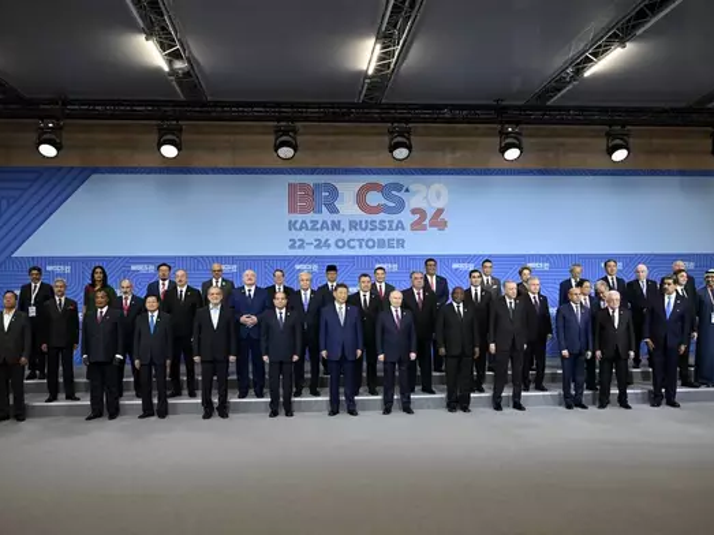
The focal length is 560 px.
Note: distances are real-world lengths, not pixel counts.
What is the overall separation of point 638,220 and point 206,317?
7765 mm

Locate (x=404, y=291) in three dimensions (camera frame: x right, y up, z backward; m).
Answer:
(0.67, -0.33, -7.86)

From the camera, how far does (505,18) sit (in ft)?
19.9

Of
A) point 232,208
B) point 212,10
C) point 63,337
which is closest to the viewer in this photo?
point 212,10

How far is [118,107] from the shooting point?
8.41 metres

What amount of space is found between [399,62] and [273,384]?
14.3ft

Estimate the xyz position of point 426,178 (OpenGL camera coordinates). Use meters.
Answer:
(1.22, 1.57, -9.88)

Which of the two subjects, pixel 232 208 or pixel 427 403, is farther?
pixel 232 208

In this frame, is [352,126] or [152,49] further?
[352,126]

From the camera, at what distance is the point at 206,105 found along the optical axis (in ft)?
28.0

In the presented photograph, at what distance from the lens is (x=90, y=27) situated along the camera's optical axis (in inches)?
238

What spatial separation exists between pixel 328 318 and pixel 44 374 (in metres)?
4.35

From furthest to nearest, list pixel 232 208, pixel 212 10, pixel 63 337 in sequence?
pixel 232 208 → pixel 63 337 → pixel 212 10

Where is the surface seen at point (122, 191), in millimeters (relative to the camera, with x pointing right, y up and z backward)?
(-3953, 1275, -9366)

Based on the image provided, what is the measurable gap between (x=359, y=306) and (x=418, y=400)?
56.7 inches

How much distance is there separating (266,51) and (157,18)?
1385 mm

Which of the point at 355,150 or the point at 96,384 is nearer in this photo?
the point at 96,384

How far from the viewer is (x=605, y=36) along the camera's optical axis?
6484 mm

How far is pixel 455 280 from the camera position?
9.83m

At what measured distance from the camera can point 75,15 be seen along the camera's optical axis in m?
5.76

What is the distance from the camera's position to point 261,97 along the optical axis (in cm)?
853

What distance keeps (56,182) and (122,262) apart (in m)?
1.73

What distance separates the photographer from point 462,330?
7.00 m
